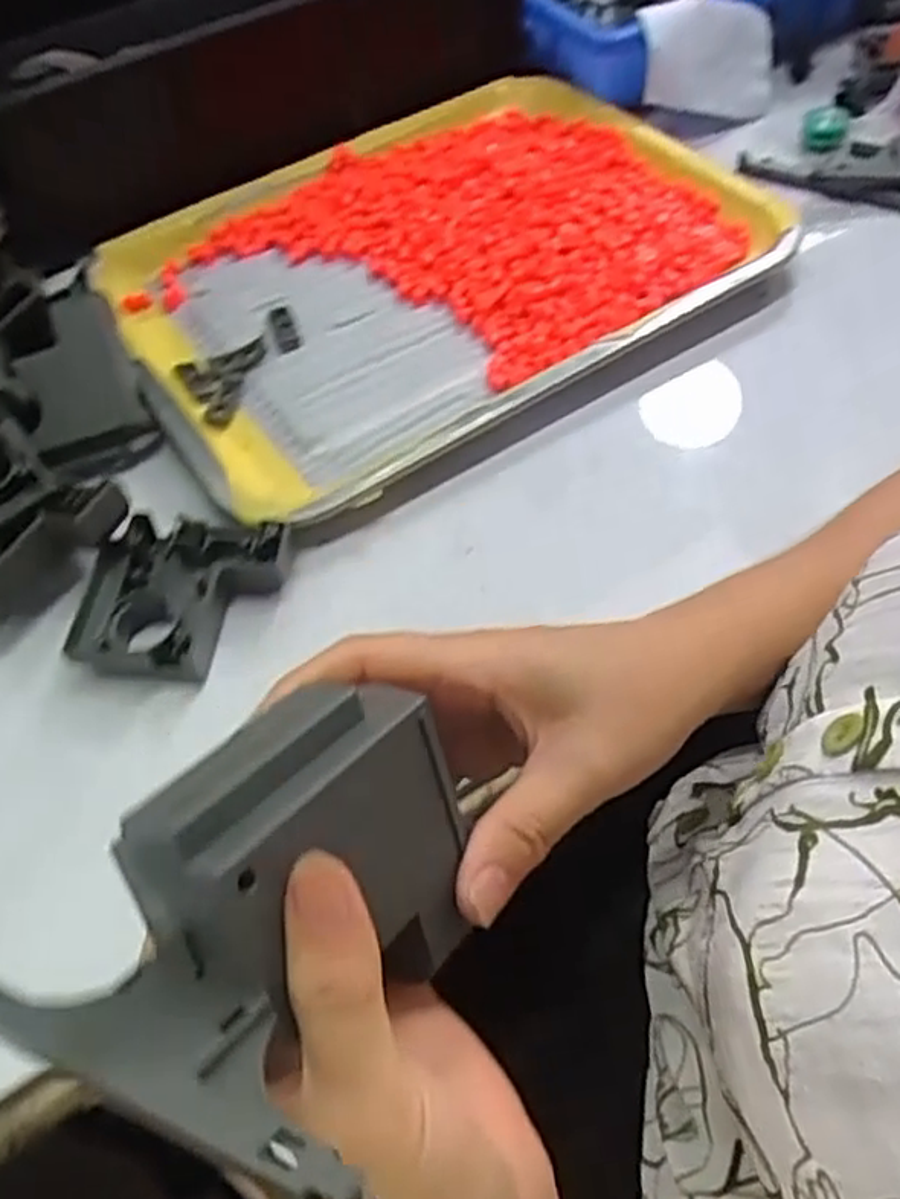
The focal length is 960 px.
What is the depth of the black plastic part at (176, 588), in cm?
41.5
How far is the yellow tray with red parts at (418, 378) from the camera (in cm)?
53.9
